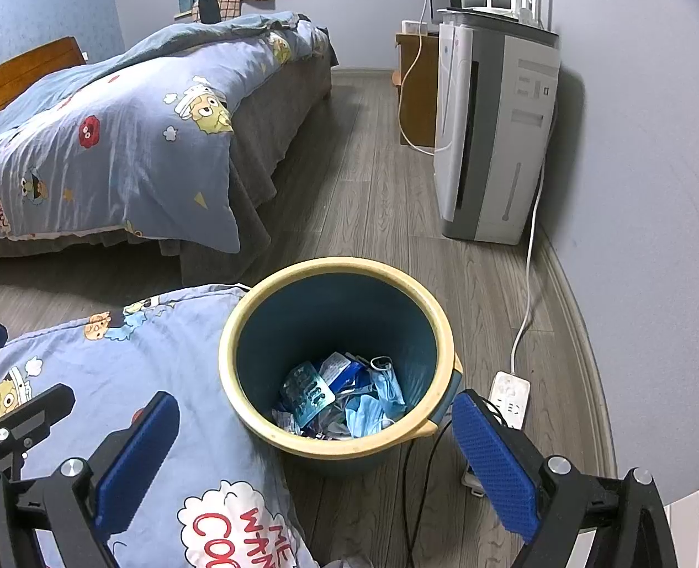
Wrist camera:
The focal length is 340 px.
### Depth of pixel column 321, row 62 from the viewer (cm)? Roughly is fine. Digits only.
156

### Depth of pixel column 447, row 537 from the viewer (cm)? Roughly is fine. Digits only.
40

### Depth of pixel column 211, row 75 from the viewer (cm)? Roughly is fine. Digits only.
56

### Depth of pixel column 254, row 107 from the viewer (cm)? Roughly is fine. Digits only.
78

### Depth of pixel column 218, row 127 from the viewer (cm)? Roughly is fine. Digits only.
51

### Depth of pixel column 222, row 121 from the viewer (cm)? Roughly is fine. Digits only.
51

